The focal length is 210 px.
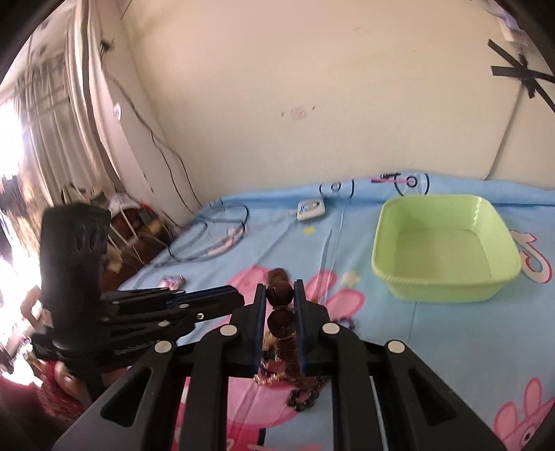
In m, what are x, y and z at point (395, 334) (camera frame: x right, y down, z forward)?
(0.119, 0.099, 0.176)

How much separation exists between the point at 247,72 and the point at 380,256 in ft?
1.523

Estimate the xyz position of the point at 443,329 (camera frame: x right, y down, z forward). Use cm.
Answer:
(16.5, 9.3, 15.2)

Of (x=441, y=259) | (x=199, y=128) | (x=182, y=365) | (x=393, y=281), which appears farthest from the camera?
(x=199, y=128)

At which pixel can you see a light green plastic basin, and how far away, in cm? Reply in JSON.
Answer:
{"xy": [444, 243], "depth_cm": 22.7}

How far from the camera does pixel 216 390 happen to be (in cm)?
4.8

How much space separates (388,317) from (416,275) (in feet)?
0.217

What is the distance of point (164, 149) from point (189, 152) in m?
0.135

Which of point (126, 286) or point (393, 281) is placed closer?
point (393, 281)

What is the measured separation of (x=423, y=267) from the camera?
219 mm

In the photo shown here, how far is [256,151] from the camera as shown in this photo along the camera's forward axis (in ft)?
1.697

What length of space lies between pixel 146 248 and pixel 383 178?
31.77 inches

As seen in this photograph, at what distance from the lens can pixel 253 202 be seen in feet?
1.935

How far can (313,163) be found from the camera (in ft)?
1.485

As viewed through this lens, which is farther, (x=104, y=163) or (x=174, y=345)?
(x=104, y=163)

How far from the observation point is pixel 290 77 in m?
0.343

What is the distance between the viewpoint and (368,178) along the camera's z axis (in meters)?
0.379

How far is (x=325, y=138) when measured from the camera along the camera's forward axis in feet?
1.307
